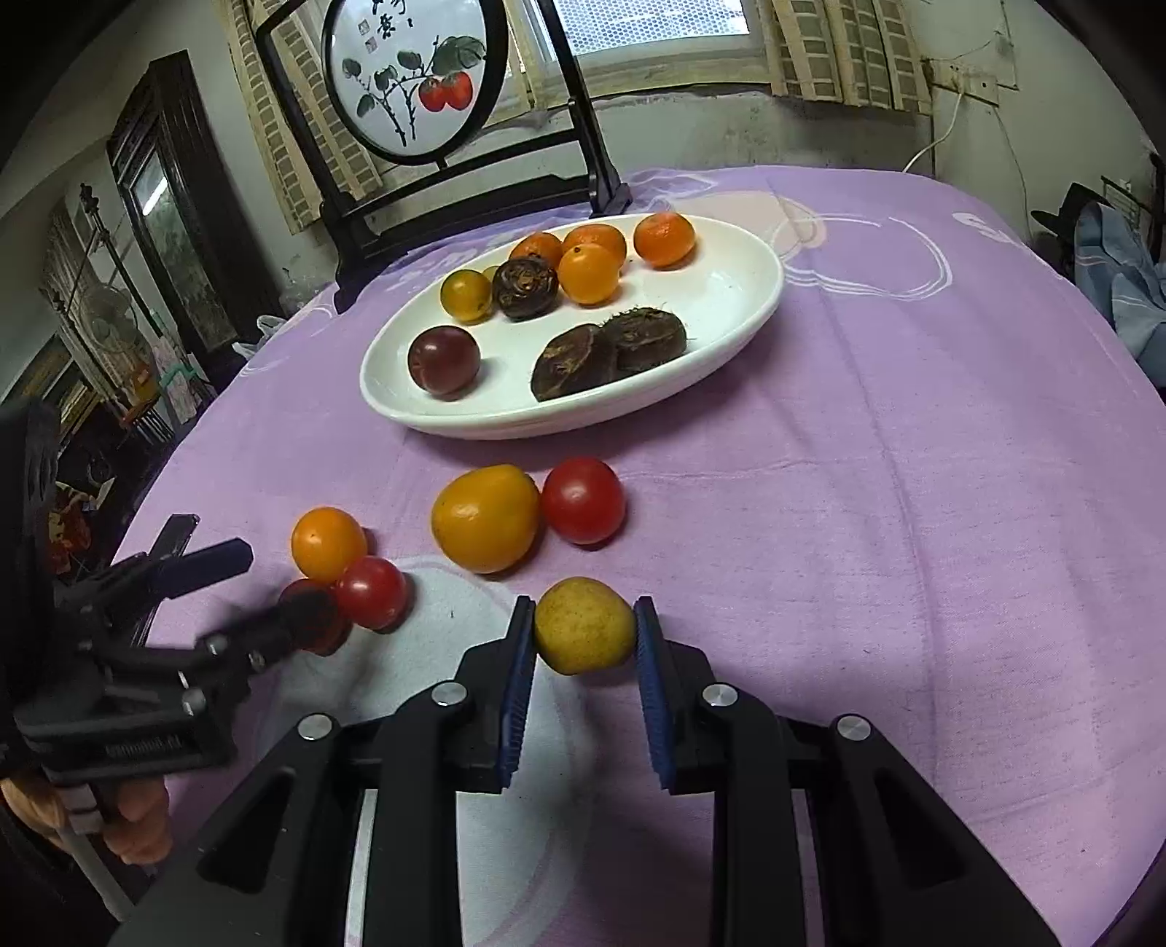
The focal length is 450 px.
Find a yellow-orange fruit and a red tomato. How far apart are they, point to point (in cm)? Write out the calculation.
Yellow-orange fruit: pixel (486, 519), depth: about 14.9 cm
Red tomato: pixel (583, 500), depth: about 15.1 cm
Gap in the image plane: about 3.3 cm
Depth gap = 15.1 - 14.9 = 0.2 cm
Total distance = sqrt(gap in the image plane^2 + depth gap^2) = sqrt(3.3^2 + 0.2^2) = 3.3 cm
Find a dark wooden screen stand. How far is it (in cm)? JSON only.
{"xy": [486, 211], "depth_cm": 42.2}
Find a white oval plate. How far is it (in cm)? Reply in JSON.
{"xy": [727, 293], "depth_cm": 23.8}
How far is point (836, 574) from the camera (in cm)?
13.0
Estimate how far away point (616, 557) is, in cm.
15.8
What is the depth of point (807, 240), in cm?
26.3
